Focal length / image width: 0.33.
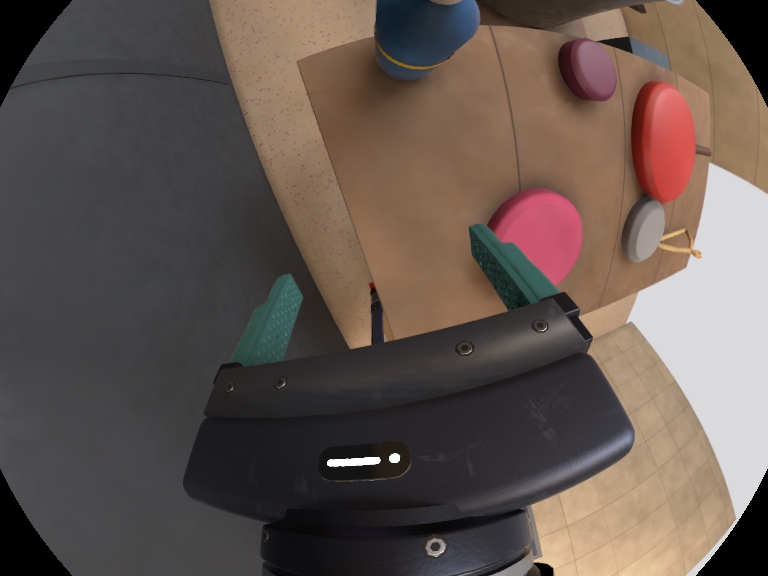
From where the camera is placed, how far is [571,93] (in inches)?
8.75

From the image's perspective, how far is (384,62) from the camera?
190 mm

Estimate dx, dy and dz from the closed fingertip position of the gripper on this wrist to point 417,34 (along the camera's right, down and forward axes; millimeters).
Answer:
(25, -153, -43)

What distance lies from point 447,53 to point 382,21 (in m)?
0.057

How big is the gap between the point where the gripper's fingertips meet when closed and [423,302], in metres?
0.288

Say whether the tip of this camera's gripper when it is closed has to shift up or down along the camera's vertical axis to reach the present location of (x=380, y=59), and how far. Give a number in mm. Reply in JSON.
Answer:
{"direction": "up", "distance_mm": 223}

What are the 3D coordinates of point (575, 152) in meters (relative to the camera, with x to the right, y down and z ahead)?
(0.294, -0.208, 0.276)

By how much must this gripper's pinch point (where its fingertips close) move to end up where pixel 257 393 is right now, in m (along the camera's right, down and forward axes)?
(-0.034, 0.045, -0.089)

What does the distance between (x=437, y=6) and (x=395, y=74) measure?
0.481ft

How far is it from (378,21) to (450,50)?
57 millimetres

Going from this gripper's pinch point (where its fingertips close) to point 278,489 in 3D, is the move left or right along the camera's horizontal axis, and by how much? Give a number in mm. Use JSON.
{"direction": "left", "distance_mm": 20}

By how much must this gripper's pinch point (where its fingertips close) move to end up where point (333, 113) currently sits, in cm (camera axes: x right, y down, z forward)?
(-5.9, -19.7, 10.4)

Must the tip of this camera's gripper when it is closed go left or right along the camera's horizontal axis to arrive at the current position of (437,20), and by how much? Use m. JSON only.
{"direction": "right", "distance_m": 0.036}

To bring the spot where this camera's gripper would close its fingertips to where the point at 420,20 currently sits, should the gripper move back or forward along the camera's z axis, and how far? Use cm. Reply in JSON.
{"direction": "back", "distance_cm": 5.5}

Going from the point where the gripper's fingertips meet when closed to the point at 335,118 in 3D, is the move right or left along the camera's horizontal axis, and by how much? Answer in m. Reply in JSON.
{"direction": "left", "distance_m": 0.057}

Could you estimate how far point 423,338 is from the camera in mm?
65

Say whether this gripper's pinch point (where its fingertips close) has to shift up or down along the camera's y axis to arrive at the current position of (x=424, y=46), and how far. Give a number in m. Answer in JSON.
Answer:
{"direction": "up", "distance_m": 0.152}

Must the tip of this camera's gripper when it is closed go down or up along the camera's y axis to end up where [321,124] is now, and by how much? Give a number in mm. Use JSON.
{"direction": "up", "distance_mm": 186}

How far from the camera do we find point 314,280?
1.341 metres

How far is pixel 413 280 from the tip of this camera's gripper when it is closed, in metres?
0.255
